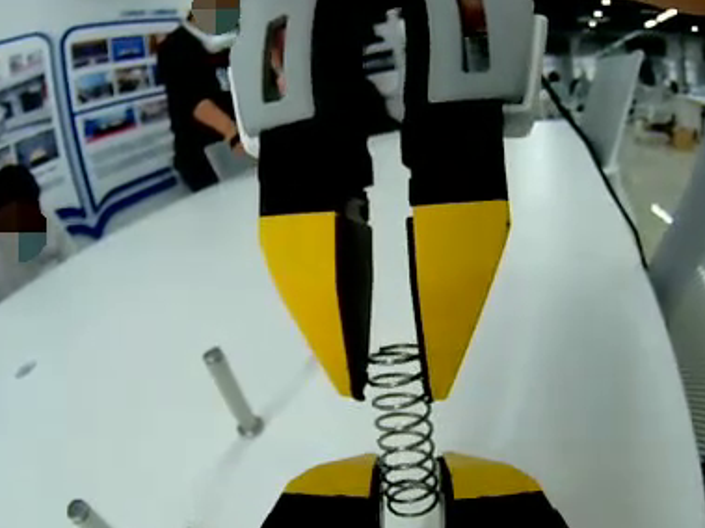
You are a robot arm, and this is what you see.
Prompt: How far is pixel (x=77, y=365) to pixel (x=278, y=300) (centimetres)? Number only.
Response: 23.6

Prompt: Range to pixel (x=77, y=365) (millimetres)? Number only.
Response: 332

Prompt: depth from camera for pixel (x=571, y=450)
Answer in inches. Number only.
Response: 6.0

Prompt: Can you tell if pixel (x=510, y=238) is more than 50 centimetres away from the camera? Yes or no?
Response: no

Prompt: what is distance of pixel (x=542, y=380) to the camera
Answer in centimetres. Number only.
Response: 20.3

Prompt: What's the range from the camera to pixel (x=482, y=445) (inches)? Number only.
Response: 6.8

